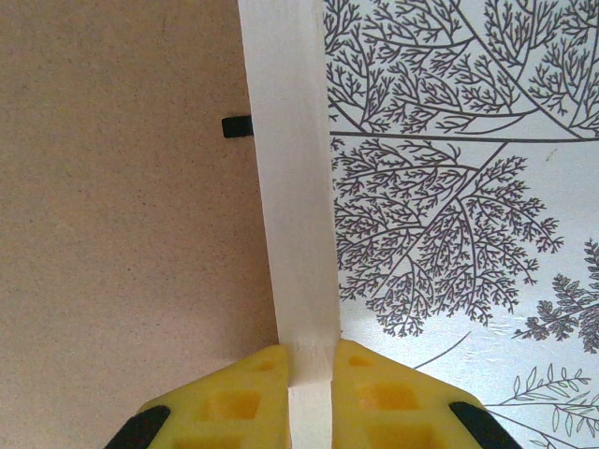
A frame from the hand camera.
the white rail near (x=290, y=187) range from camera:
8.5cm.
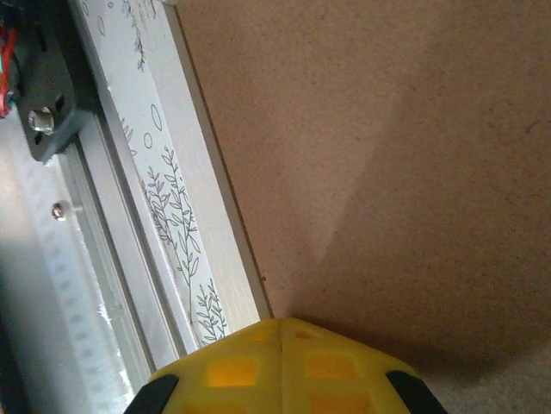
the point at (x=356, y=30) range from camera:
7.8cm.
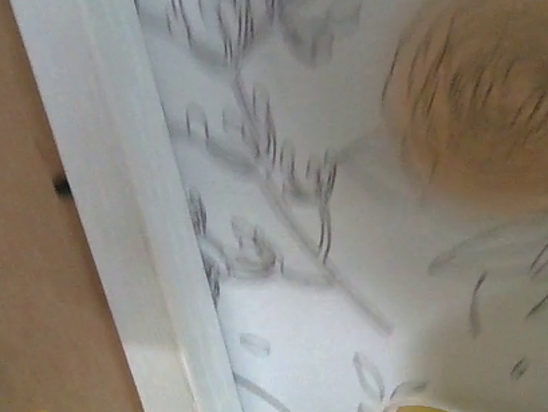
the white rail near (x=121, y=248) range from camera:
9.8cm.
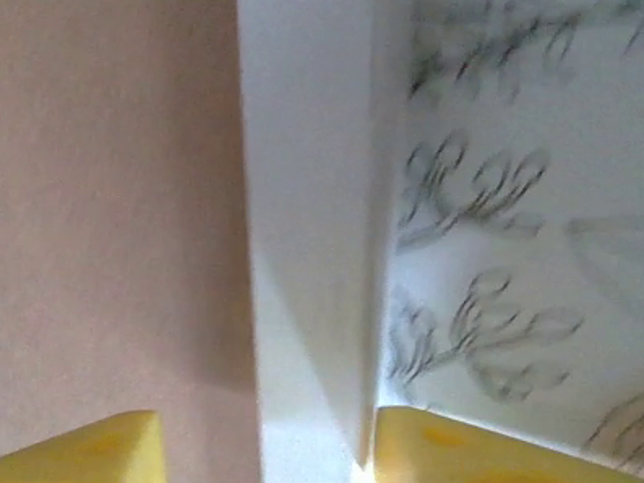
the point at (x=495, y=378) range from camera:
9.6cm.
